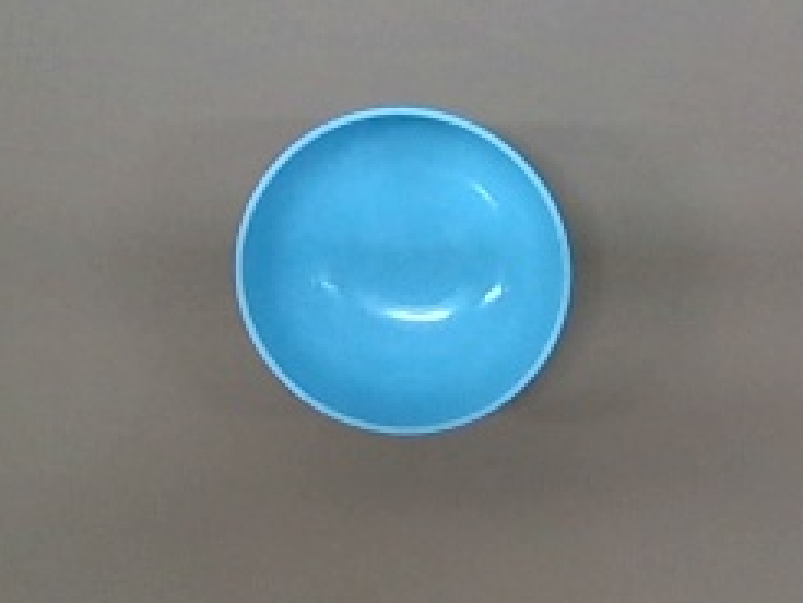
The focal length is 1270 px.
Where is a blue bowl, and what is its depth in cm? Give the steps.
Pixel: (401, 244)
Edges: (237, 272), (568, 272)
Span in the image = 568 − 237 = 331 px
Physical span ≈ 13.6 cm
Distance from the camera = focal length × physical span ÷ span in the image = 1270 × 13.6 ÷ 331 = 52.2 cm
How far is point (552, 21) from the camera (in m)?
0.538
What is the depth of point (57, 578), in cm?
58.9
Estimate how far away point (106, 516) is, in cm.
58.3
